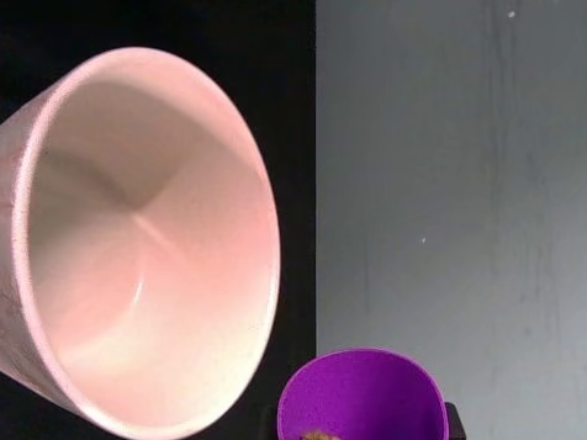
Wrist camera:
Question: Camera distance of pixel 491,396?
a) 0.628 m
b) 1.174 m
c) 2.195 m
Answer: a

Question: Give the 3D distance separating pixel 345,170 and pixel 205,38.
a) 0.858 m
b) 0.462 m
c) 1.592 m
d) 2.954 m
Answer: b

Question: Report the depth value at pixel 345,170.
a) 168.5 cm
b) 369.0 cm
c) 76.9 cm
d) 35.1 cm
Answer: c

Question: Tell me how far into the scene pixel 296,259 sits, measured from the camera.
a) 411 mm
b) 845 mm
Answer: a

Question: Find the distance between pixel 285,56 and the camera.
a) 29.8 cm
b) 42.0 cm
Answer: b

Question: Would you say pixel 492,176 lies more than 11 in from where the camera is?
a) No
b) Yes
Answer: b

